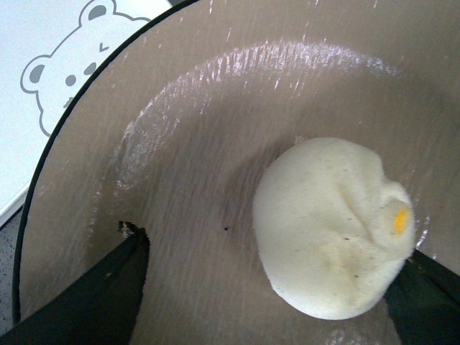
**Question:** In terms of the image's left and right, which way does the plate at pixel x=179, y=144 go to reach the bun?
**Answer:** right

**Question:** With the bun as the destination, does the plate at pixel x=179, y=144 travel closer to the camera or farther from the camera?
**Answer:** closer

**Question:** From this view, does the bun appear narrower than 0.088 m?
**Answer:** yep

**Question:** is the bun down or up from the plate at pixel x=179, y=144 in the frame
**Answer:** down

